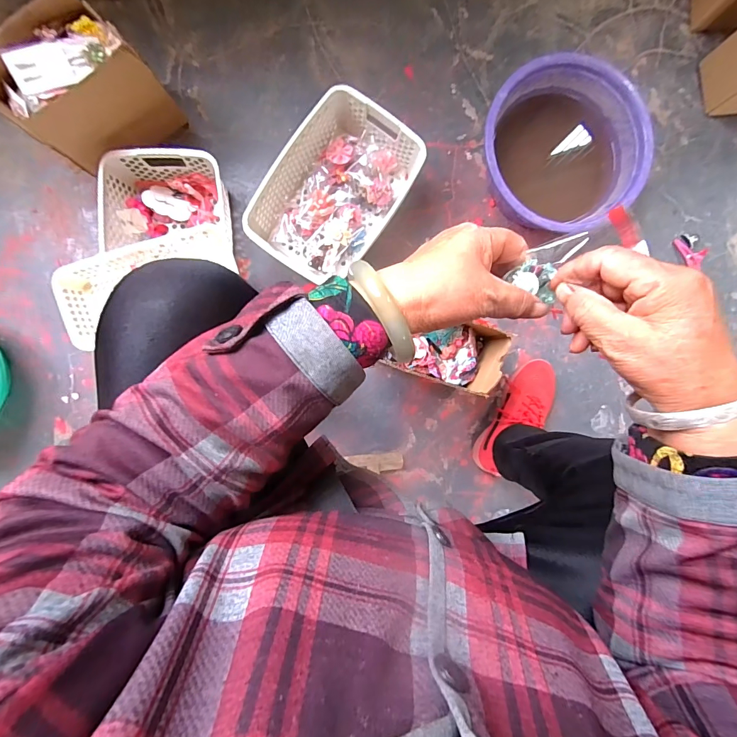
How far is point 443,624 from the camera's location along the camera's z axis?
0.641 feet

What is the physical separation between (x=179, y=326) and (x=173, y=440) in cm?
8.7

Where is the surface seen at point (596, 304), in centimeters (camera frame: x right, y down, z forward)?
(14.2, -4.0, 23.4)

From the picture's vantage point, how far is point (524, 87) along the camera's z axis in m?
0.66

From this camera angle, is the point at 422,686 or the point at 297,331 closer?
the point at 422,686

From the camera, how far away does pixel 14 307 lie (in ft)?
2.38

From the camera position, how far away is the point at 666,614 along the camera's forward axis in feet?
0.80

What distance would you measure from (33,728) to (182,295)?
0.732 feet

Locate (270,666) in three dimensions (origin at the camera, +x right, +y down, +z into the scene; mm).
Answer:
(-39, 118, 153)

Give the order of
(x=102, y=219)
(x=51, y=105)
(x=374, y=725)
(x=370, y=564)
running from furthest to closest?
1. (x=102, y=219)
2. (x=51, y=105)
3. (x=370, y=564)
4. (x=374, y=725)

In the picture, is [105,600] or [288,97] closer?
[105,600]

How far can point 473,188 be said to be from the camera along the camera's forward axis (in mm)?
749

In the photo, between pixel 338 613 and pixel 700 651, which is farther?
pixel 700 651

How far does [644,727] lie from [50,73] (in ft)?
2.92

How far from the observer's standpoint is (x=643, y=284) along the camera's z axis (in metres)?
0.22

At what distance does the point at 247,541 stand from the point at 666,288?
27.7 cm

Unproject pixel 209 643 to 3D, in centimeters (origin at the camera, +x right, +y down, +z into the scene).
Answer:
(-7.0, 12.1, 17.1)

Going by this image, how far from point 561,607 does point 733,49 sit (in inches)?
41.42

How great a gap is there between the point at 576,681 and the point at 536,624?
31 millimetres

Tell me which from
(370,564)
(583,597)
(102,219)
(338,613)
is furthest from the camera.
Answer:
(102,219)

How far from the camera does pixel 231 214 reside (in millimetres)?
719

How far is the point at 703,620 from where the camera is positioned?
231 millimetres

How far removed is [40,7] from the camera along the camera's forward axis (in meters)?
0.53
